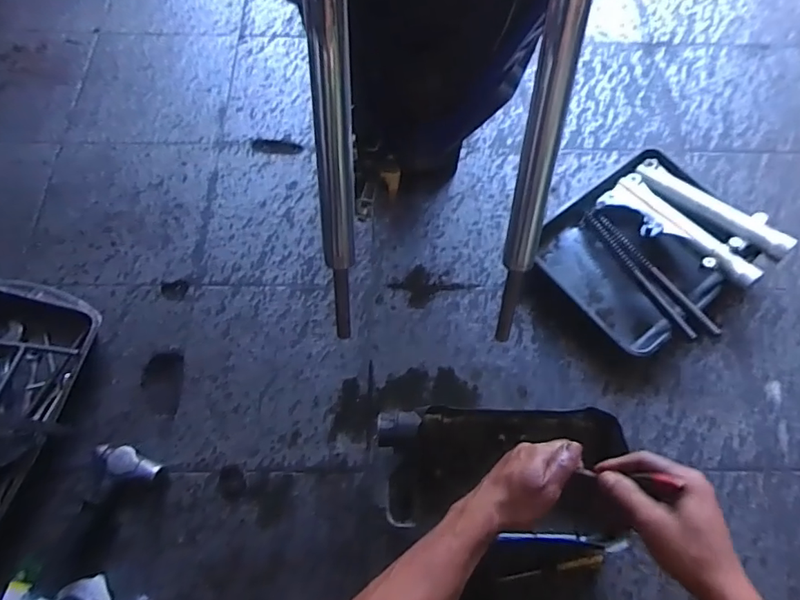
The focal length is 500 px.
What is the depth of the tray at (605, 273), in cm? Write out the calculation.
Edge pixels: (576, 306), (698, 184)
True size ≈ 29.3 cm
Size in the image = sqrt((698 - 576)^2 + (306 - 184)^2) = 173 px
Depth = focal length * true size / size in the image = 500 * 29.3 / 173 = 84.7 cm
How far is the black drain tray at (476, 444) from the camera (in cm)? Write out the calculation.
Edge pixels: (378, 445), (629, 450)
True size ≈ 34.8 cm
Size in the image = sqrt((629 - 378)^2 + (450 - 445)^2) = 251 px
Depth = focal length * true size / size in the image = 500 * 34.8 / 251 = 69.3 cm
